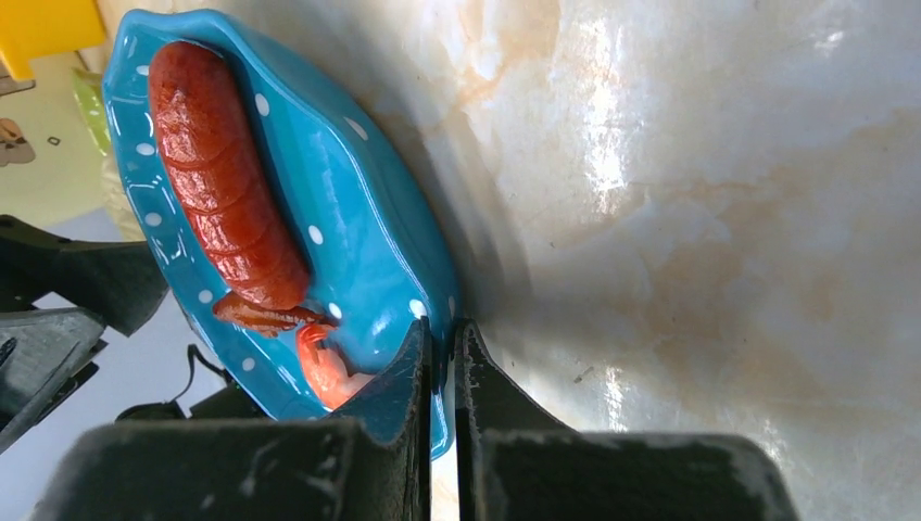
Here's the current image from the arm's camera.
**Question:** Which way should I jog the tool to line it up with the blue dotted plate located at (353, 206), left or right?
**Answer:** left

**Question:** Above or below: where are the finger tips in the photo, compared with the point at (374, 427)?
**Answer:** above

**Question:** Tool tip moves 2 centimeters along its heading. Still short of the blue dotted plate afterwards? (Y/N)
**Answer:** Y

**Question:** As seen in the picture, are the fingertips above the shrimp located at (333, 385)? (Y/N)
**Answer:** Y

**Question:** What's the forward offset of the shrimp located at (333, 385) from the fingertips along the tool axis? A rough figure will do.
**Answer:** about 1 centimeter

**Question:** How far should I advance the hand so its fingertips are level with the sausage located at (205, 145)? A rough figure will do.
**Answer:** about 5 centimeters

